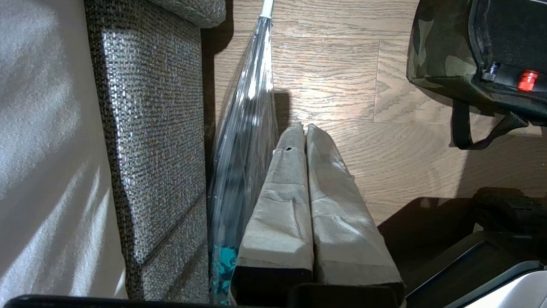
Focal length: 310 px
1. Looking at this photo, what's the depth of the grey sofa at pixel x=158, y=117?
around 26.9 cm
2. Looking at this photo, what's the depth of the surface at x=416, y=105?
around 51.8 cm
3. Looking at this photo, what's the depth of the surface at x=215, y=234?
around 50.1 cm
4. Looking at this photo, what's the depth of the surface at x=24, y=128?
around 14.0 cm
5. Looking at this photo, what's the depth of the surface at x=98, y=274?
around 19.4 cm
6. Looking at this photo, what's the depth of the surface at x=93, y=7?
around 20.3 cm
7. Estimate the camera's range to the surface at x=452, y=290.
around 33.2 cm
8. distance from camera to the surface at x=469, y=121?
around 50.9 cm
